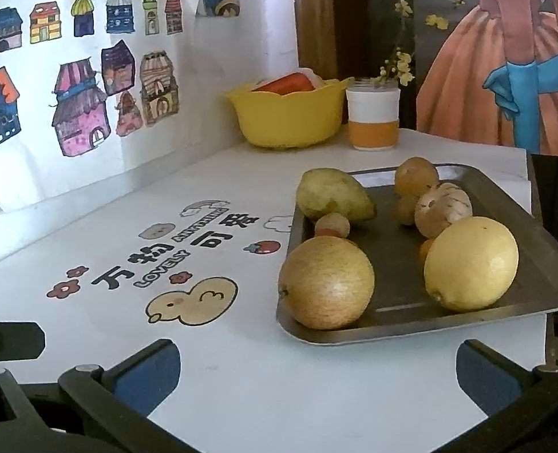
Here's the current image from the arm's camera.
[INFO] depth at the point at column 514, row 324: 23.1 centimeters
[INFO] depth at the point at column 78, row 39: 43.0 centimeters
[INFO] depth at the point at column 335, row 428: 18.6 centimeters
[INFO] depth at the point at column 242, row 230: 41.0 centimeters
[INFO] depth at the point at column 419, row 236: 35.2 centimeters
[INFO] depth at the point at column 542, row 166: 87.7 centimeters
